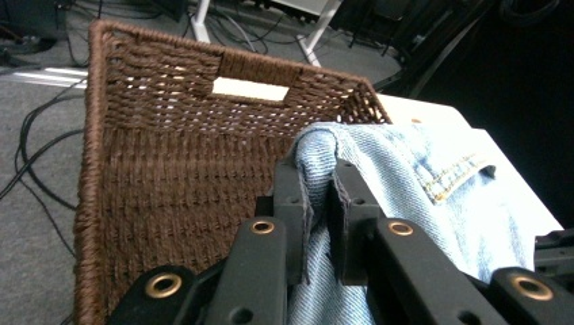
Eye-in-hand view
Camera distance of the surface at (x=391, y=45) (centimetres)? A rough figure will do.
That's 271 centimetres.
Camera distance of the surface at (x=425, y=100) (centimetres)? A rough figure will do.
That's 167 centimetres.
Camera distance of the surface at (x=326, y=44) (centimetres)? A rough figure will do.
That's 223 centimetres.
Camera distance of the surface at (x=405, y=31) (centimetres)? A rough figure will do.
That's 261 centimetres.
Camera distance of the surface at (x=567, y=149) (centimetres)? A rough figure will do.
That's 117 centimetres.
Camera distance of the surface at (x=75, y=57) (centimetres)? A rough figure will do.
That's 113 centimetres.
